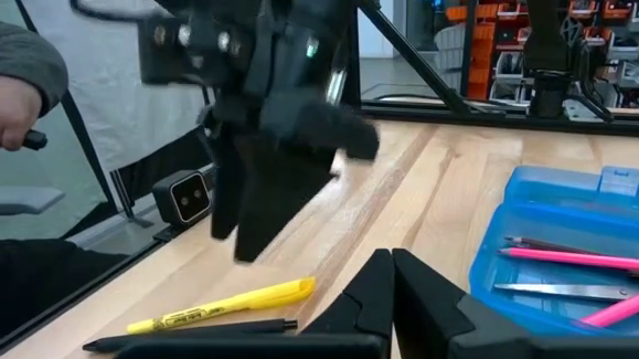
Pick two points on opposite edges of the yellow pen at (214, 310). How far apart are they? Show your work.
True size ≈ 13.4 cm
Edge pixels: (128, 332), (314, 286)
Size in pixels = sqrt((314 - 128)^2 + (332 - 286)^2) = 192 px
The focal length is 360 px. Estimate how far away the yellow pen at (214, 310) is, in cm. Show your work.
Distance = focal length * true size / size in pixels = 360 * 13.4 / 192 = 25.1 cm
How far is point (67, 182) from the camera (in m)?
1.686
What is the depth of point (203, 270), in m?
0.313
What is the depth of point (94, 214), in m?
1.804
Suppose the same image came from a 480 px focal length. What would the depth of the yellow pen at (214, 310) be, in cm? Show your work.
Distance = focal length * true size / size in pixels = 480 * 13.4 / 192 = 33.5 cm
